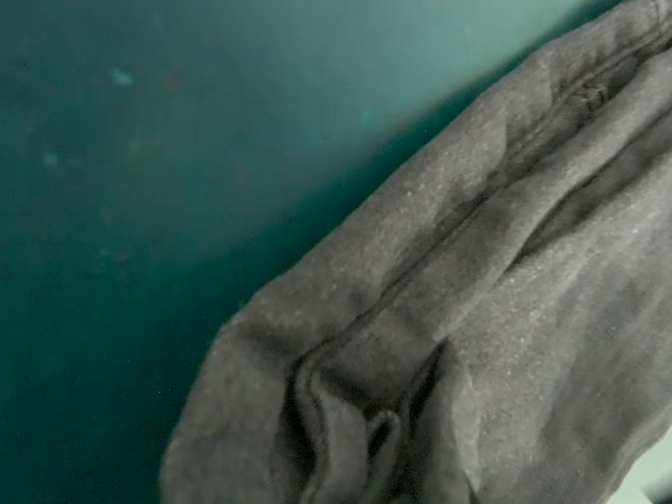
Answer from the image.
Which is the far one, the point at (x=59, y=190) or the point at (x=515, y=370)?
The point at (x=515, y=370) lies farther out.
Which is the far one, the point at (x=233, y=329) or the point at (x=490, y=459)?
The point at (x=490, y=459) lies farther out.
Measure the point at (x=143, y=433) to the point at (x=233, y=329), straight line.
Close to 2.5 cm.
From this vantage point, how far off is the point at (x=143, y=433)?
8.6 cm or so.
